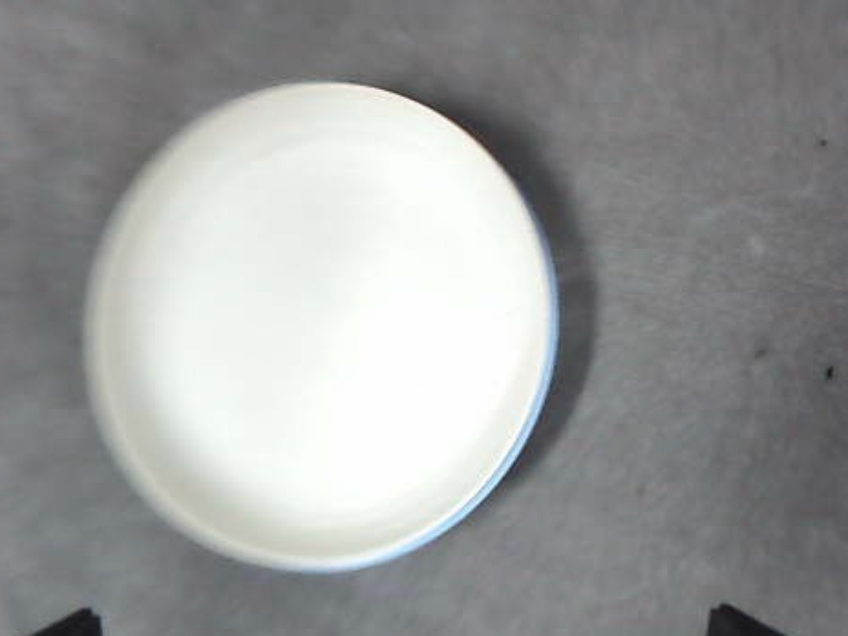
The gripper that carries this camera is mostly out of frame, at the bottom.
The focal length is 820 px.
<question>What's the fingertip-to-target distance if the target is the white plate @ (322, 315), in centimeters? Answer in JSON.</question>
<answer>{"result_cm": 25.9}</answer>
